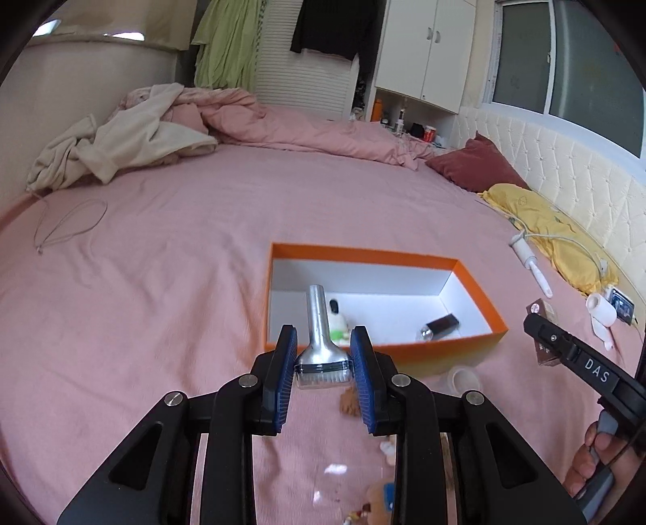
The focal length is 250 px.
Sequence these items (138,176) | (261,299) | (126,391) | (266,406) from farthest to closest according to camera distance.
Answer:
(138,176), (261,299), (126,391), (266,406)

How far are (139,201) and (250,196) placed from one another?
0.26 metres

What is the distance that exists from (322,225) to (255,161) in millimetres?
436

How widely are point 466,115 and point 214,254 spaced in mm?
1771

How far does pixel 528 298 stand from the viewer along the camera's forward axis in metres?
0.35

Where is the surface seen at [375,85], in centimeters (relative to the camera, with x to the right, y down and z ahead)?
(33.7, -114.2, 120.2)

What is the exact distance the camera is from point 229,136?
888 millimetres

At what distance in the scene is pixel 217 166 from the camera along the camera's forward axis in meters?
0.64

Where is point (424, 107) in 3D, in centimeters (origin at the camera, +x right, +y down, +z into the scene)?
(77.8, -122.5, 146.1)

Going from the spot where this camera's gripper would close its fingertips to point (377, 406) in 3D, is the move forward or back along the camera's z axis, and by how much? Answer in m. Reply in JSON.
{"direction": "back", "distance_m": 0.066}

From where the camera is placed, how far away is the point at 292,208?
18.37 inches

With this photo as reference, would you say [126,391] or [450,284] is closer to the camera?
[126,391]

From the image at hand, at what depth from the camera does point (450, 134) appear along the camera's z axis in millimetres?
1411

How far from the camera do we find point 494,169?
794mm

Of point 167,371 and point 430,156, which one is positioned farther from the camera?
point 430,156

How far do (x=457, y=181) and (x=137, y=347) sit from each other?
1141 mm

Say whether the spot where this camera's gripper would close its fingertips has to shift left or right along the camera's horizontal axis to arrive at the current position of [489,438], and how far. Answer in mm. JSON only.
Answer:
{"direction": "right", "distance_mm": 44}

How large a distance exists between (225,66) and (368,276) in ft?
4.51

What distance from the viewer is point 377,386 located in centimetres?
7.1

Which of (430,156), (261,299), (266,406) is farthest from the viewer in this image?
(430,156)

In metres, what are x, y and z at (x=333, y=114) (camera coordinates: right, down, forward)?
(0.079, -0.970, 1.330)

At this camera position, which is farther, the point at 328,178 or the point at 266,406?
the point at 328,178

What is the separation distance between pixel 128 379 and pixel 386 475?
0.23 m

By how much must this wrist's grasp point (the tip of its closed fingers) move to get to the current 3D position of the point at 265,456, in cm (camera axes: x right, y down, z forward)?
(-4.1, 10.6, 1.4)

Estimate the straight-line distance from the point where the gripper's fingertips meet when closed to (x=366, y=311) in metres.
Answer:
0.16

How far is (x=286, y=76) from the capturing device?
1.14 meters

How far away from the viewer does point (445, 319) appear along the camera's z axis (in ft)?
0.88
